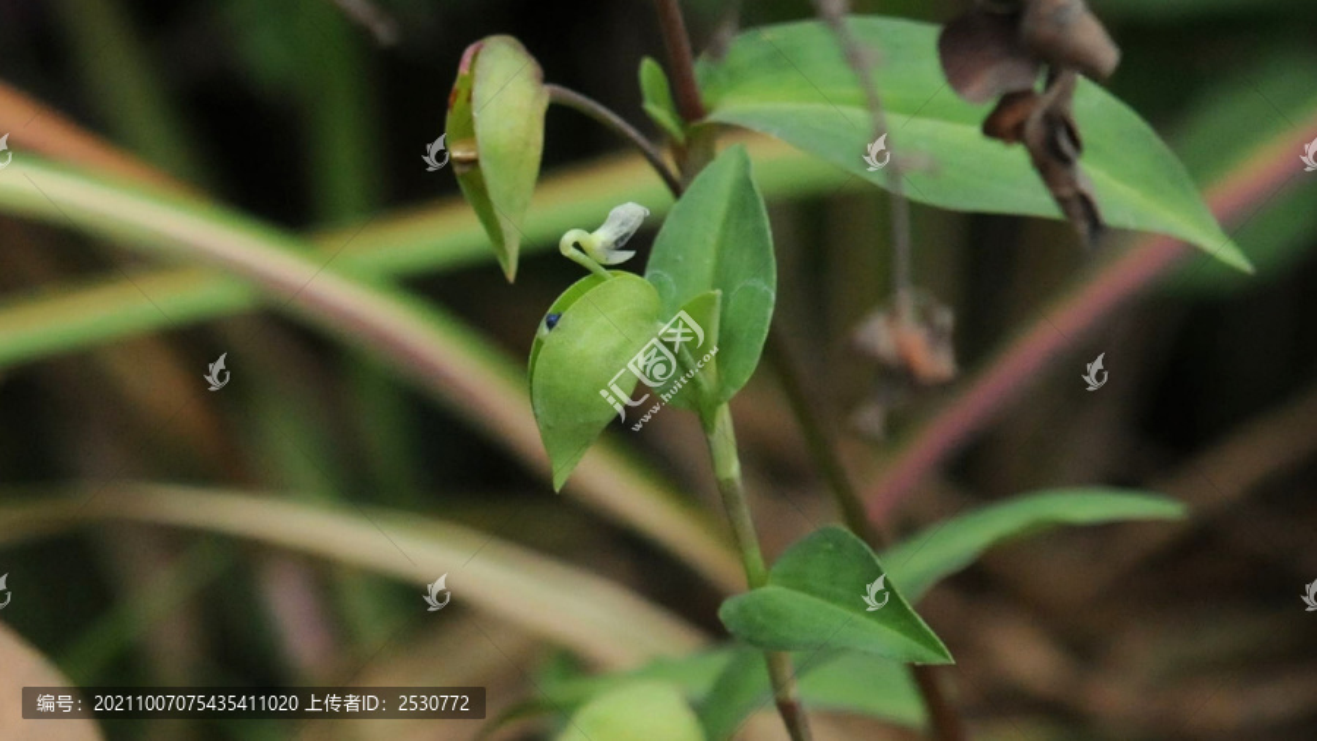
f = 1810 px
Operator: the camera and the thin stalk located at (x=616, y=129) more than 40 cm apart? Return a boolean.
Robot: false
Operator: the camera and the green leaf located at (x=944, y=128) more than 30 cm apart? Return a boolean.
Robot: false
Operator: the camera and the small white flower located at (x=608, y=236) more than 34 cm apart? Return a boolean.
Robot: false
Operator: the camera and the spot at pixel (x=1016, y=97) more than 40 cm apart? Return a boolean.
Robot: false
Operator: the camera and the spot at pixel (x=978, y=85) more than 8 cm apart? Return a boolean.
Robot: true
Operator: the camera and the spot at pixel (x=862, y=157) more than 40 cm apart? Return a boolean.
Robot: false
